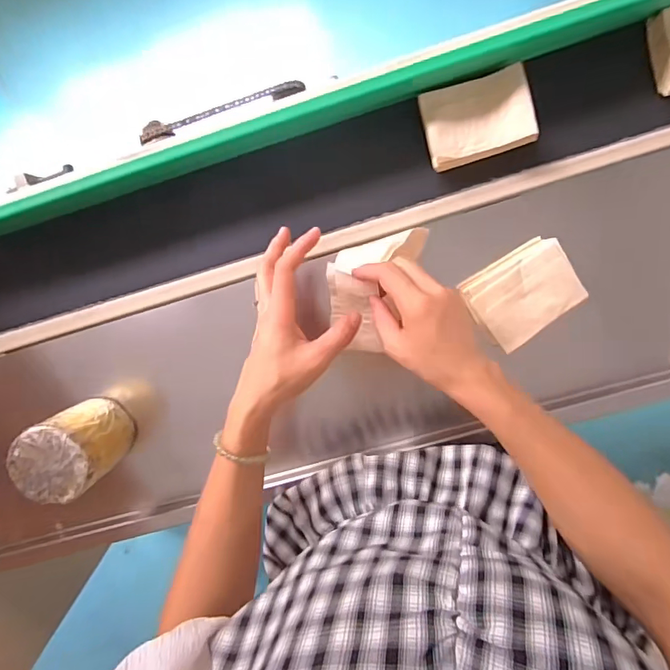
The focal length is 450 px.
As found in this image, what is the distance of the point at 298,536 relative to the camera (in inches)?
17.93

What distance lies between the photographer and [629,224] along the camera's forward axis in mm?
942

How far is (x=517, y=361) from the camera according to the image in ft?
3.54

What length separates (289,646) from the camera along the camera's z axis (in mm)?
256

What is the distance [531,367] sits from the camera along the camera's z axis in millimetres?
1092

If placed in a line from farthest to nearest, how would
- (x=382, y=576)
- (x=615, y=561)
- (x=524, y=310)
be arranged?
(x=524, y=310) → (x=615, y=561) → (x=382, y=576)

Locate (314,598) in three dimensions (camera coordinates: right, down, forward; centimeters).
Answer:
(-1.3, 16.6, 28.4)

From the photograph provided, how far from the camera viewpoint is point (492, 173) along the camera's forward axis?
0.47m

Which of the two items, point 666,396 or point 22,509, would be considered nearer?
point 22,509

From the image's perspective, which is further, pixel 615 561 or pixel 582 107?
pixel 582 107

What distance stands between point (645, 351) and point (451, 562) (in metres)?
0.88

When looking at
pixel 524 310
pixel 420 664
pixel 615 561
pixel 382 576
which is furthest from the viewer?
pixel 524 310

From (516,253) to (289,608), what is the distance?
1.276 ft

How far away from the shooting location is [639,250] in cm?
93.0

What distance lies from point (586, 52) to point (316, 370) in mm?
428

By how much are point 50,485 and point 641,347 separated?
1.07 m

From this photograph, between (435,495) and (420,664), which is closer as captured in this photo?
(420,664)

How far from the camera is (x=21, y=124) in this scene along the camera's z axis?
1.46 metres

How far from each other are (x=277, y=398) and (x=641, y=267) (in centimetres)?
89.5

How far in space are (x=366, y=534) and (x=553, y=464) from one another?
6.36 inches

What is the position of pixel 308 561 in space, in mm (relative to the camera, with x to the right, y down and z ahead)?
(-19, 165, 327)

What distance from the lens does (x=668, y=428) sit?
141.4 cm

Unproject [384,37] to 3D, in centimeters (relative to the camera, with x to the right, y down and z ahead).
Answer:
(17.4, -103.4, 156.3)
